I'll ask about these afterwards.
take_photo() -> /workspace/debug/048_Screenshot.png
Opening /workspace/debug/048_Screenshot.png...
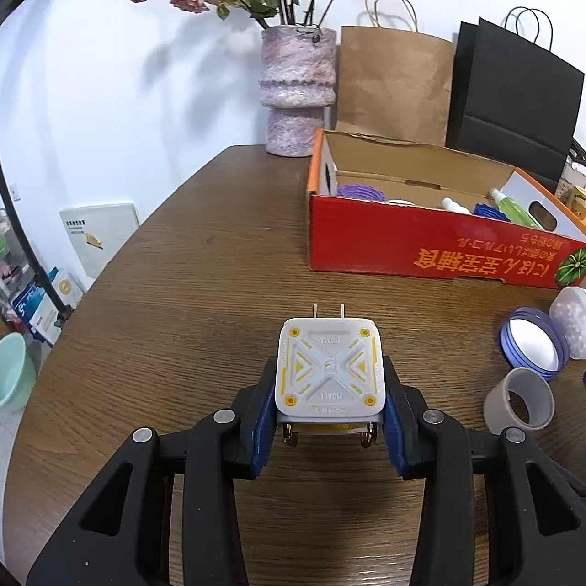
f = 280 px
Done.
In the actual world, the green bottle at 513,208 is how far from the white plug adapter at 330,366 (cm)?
37.6cm.
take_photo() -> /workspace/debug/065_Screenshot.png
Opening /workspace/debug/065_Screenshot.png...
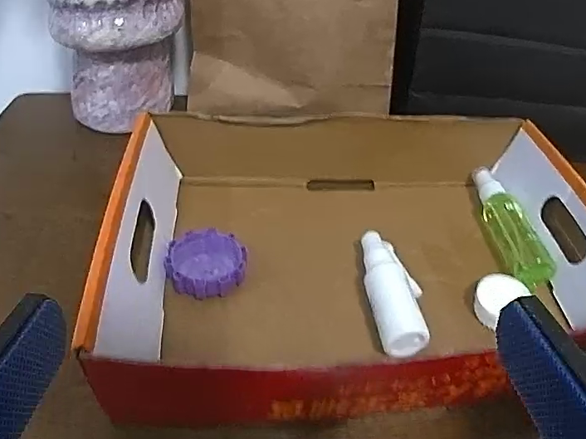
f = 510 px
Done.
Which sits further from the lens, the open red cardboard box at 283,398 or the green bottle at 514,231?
The green bottle.
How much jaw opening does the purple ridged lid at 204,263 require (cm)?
5.3cm.
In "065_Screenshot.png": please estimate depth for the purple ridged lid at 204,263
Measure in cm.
32.2cm.
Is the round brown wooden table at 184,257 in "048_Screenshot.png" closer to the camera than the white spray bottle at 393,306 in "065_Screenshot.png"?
Yes.
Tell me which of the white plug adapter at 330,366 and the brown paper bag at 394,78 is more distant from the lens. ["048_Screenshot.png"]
The brown paper bag.
